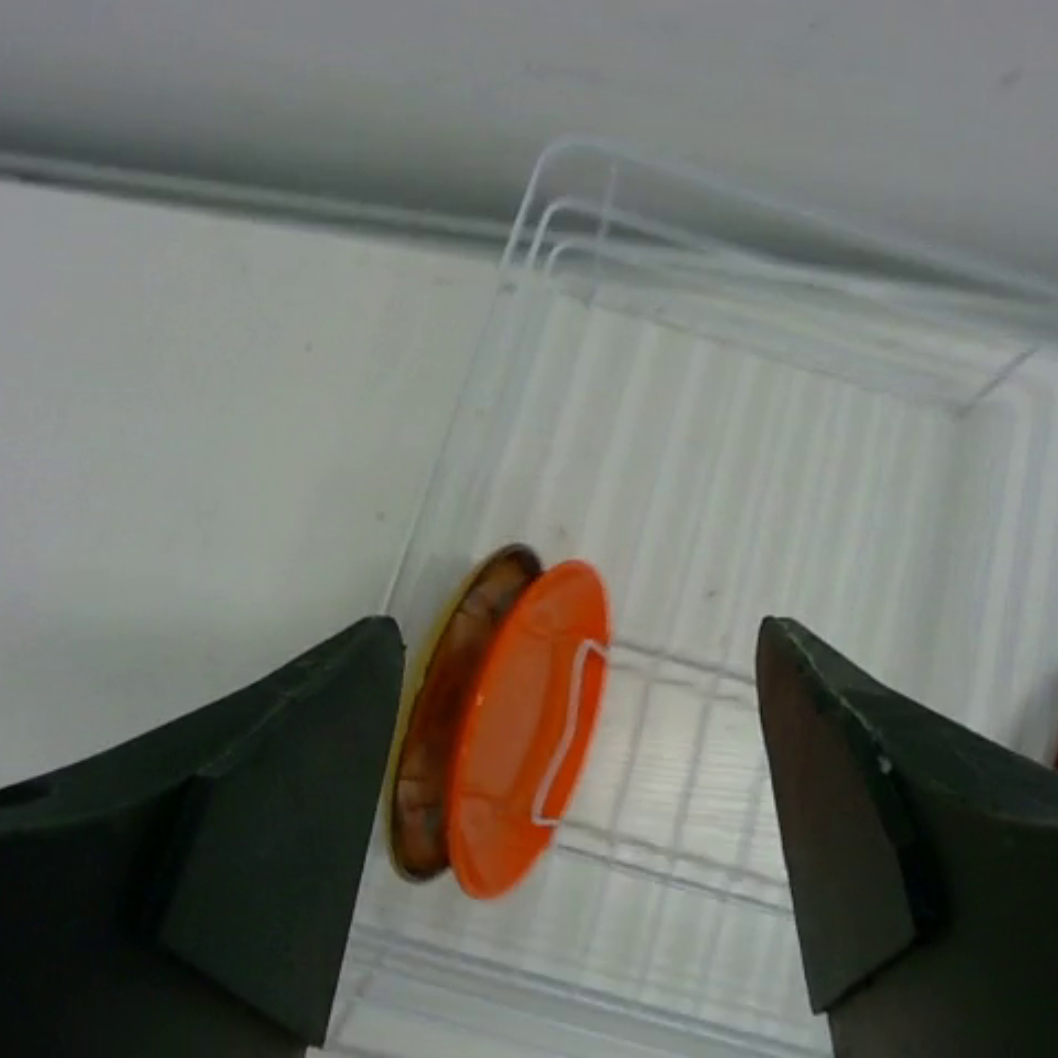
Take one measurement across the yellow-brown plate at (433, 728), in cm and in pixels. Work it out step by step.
True size ≈ 13.2 cm
Edge pixels: (401, 875), (505, 548)
Size in pixels = √((505 - 401)² + (875 - 548)²) = 343 px
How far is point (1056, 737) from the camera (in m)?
0.454
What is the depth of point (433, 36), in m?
0.392
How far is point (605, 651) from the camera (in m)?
0.421
